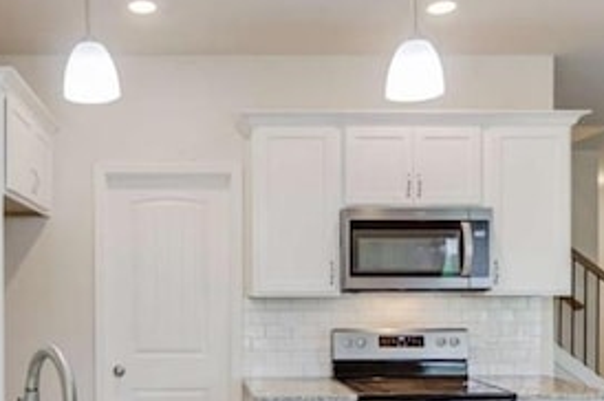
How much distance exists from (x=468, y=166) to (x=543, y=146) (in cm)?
41

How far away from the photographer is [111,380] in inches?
151

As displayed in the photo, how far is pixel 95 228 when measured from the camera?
3.90 metres

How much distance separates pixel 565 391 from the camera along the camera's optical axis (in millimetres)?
3645

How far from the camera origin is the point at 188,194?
4051 mm

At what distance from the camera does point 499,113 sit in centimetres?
392

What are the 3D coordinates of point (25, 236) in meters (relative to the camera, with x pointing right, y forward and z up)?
(-1.54, 3.84, -0.20)

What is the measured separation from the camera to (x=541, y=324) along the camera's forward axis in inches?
166

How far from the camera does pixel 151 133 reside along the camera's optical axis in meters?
4.01

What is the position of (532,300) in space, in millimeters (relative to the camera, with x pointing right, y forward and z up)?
(1258, 4227, -574)

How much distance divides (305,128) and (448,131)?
2.41 feet

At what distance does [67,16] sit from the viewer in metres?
3.46

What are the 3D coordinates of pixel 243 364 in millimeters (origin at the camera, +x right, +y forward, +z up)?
(-327, 3927, -910)

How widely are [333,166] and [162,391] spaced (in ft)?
5.09

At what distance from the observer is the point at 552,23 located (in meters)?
3.90

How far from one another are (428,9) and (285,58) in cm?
89

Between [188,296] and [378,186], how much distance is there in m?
1.19

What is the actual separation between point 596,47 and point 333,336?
2130 millimetres
